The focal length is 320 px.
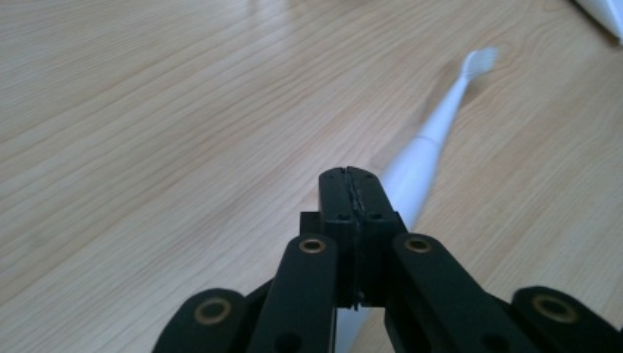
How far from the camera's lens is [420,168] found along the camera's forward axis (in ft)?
0.489

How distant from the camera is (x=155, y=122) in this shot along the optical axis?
0.561 feet

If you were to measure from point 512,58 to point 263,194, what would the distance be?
0.187 meters

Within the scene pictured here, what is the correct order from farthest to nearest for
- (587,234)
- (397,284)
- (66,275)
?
(587,234)
(66,275)
(397,284)

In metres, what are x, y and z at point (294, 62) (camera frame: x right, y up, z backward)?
(-0.011, 0.070, -0.196)

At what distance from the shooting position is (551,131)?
0.184 metres

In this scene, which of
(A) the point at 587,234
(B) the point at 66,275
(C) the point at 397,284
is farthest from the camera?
(A) the point at 587,234

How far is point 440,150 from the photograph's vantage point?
0.167 metres

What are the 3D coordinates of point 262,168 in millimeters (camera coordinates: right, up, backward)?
(-25, 4, -163)

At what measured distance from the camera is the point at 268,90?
0.185m

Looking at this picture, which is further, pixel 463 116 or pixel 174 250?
pixel 463 116

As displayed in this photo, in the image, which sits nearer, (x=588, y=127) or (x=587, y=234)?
(x=587, y=234)

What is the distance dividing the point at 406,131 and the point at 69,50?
8.03 inches

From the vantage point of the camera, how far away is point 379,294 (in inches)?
3.11

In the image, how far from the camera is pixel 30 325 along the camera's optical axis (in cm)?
12.6

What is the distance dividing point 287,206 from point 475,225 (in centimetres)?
9.3

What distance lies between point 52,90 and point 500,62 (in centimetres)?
27.1

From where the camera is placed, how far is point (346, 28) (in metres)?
0.211

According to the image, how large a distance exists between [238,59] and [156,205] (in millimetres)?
100

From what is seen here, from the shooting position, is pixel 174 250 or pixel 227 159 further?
pixel 227 159

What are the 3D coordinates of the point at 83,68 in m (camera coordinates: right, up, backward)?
(-0.133, 0.063, -0.184)

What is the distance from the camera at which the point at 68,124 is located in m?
0.167

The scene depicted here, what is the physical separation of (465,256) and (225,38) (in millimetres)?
185
